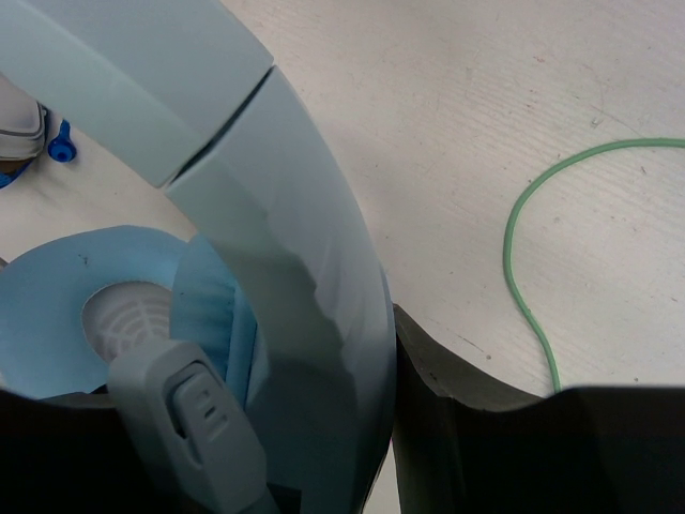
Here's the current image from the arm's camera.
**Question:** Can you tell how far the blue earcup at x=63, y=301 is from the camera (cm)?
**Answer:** 15.7

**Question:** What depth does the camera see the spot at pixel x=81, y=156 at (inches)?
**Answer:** 11.8

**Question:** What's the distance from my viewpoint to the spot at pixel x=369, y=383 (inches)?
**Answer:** 3.3

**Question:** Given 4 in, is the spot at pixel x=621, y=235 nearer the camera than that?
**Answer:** no

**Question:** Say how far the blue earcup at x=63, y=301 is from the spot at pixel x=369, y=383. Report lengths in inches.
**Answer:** 5.2

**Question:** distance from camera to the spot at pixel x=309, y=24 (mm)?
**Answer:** 231

